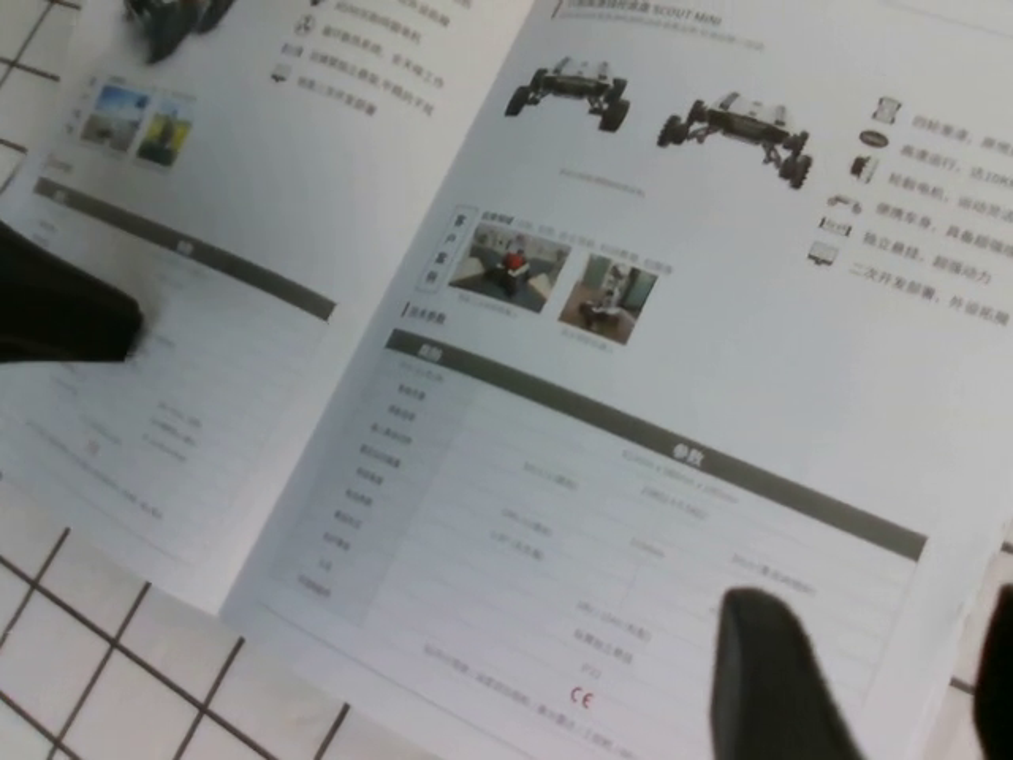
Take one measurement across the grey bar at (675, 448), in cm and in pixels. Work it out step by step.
Actual size ≈ 18.0 cm
Edge pixels: (392, 334), (923, 549)
Size in pixels = √((923 − 392)² + (549 − 334)²) = 573 px
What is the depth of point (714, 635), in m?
0.103
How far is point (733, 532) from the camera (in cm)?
27.9
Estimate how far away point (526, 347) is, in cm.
31.1
